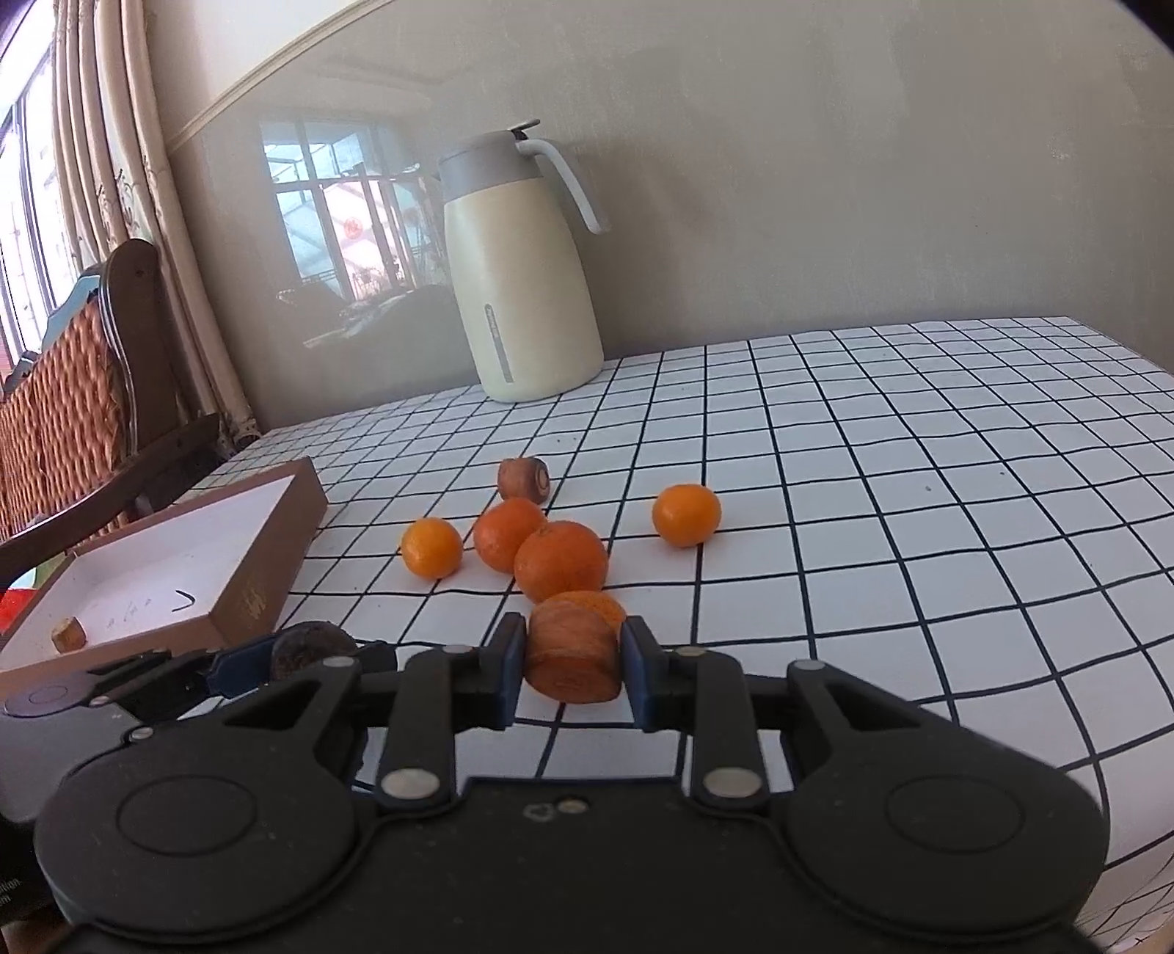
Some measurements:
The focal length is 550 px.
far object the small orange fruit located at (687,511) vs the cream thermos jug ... The cream thermos jug
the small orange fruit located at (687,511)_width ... 3.3 centimetres
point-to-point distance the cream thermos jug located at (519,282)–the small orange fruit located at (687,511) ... 32.3 centimetres
